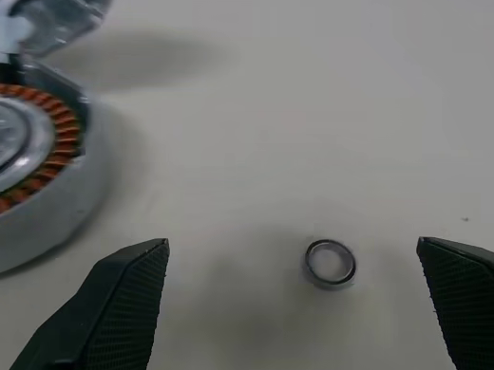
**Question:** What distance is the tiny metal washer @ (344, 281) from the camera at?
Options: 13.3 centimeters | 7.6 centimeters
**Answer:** 13.3 centimeters

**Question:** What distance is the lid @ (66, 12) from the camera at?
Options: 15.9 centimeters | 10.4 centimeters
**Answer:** 15.9 centimeters

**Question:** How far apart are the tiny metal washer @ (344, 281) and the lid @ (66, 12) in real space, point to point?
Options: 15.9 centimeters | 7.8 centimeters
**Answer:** 15.9 centimeters

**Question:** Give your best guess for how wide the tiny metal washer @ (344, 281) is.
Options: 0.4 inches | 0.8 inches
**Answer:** 0.8 inches

